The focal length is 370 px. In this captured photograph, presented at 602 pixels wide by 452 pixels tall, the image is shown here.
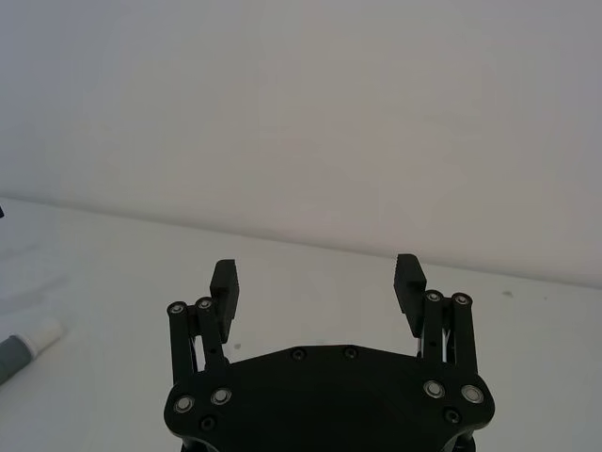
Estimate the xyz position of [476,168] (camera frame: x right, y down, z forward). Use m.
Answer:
(0.171, -0.057, 0.364)

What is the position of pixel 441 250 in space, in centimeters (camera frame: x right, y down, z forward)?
(15.7, 2.7, 41.7)

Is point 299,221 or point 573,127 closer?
point 573,127

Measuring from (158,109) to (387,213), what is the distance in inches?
11.11

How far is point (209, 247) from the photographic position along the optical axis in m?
0.423

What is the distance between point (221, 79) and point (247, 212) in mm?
154

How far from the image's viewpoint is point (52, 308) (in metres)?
0.338

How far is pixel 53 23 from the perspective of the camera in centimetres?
40.0

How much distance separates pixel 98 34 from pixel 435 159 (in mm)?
379

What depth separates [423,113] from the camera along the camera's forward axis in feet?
1.144

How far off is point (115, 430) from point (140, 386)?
3.3cm

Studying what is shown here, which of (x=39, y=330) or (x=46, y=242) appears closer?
(x=39, y=330)

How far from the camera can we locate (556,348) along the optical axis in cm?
32.4

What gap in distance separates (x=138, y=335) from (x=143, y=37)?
0.297 m

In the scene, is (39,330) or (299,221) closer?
(39,330)

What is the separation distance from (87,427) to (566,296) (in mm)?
449

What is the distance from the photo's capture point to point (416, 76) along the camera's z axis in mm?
335

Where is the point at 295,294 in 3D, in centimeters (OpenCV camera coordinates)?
(-0.7, 6.7, 36.5)

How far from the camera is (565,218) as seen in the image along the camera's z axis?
1.212ft

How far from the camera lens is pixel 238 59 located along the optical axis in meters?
0.363

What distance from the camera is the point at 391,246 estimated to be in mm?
427
